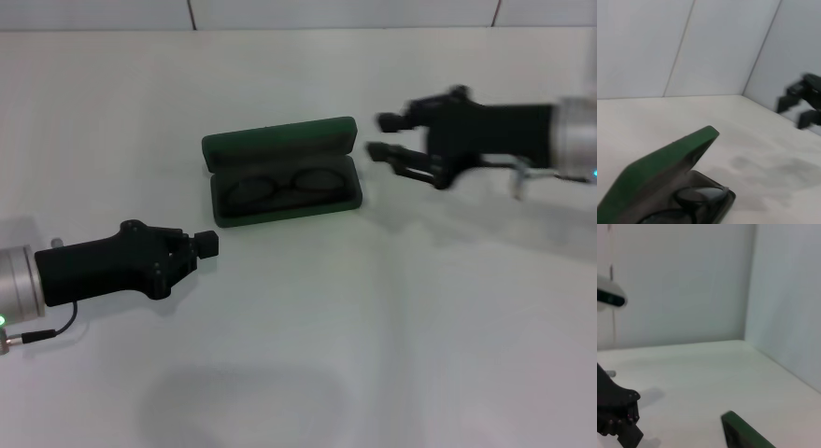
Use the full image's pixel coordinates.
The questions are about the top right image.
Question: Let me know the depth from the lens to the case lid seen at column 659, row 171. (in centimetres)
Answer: Maybe 22.3 cm.

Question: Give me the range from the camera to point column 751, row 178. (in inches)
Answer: Roughly 17.3 in.

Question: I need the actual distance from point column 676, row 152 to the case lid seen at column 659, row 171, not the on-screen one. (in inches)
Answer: roughly 1.4 in

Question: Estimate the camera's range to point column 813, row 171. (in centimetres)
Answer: 55.7 cm or so.

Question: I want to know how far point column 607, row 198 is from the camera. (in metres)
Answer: 0.213 m.

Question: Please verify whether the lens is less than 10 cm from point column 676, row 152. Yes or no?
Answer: no

